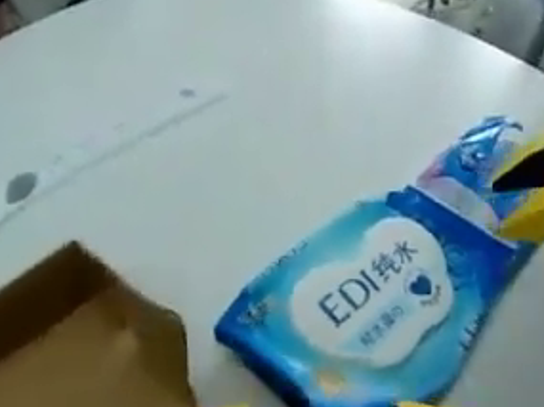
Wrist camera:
How far is the white oval label at pixel (x=382, y=314) away from the round white table at pixel (x=272, y=62)?
The segment joining the white oval label at pixel (x=382, y=314) and the round white table at pixel (x=272, y=62) has a length of 38.3 centimetres.
How far away from the viewer does the white oval label at pixel (x=382, y=314) sit?
The white oval label at pixel (x=382, y=314) appears at a camera distance of 21.4 centimetres.
how about the round white table at pixel (x=272, y=62), is it farther than 100 centimetres from the camera
Return a boolean.
False
Quick sanity check: pixel (x=439, y=41) more than 20 centimetres out from the camera? Return a boolean.
True
Pixel (x=52, y=125) to pixel (x=252, y=149), how far?
A string stretched from pixel (x=52, y=125) to pixel (x=252, y=149) would measure 25.3 centimetres.
How far away does pixel (x=52, y=125) sit from the point where this was shot?
The distance between the lens and pixel (x=52, y=125) is 42.2 centimetres.
